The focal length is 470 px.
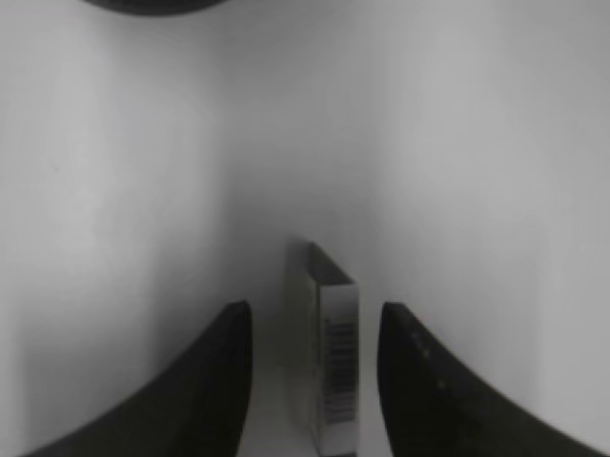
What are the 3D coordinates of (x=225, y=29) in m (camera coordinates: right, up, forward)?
(-0.020, 0.046, 0.118)

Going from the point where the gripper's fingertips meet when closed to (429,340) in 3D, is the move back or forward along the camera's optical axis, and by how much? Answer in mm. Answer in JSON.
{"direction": "back", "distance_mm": 24}

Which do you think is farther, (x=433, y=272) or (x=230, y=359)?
(x=433, y=272)

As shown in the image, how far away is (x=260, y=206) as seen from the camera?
4.93 inches

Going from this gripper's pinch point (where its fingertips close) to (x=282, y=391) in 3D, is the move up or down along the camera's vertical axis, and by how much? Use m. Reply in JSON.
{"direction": "down", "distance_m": 0.019}

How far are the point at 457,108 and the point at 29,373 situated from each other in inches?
5.24

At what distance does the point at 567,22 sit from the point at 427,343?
0.11 metres

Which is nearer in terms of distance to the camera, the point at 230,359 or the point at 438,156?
the point at 230,359

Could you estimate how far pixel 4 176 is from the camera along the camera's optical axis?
0.364 ft

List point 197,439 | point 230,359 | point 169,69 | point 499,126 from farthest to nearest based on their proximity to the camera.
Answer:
point 499,126 > point 169,69 > point 230,359 > point 197,439

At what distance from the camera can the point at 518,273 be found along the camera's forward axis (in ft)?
0.48

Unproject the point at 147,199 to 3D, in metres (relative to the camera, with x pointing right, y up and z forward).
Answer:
(-0.040, 0.003, 0.119)

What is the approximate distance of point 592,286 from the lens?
0.15 metres

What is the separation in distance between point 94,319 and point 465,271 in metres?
0.10

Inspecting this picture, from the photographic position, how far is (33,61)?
109mm

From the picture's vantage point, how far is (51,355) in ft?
0.39

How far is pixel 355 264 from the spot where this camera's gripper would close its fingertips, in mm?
24

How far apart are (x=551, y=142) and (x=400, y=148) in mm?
49

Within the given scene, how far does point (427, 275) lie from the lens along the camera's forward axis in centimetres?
13.9

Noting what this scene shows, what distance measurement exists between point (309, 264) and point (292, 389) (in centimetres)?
3.8

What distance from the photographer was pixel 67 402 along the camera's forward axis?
0.395 ft

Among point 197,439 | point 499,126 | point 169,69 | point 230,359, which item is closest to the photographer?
point 197,439

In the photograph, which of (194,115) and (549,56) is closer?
(194,115)

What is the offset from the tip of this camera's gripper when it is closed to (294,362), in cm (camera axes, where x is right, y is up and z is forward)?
(-0.5, -1.1, 1.2)

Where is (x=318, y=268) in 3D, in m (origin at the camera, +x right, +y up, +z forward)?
(0.004, -0.015, 0.119)

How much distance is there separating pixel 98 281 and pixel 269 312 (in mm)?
45

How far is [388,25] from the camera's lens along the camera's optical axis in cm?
12.7
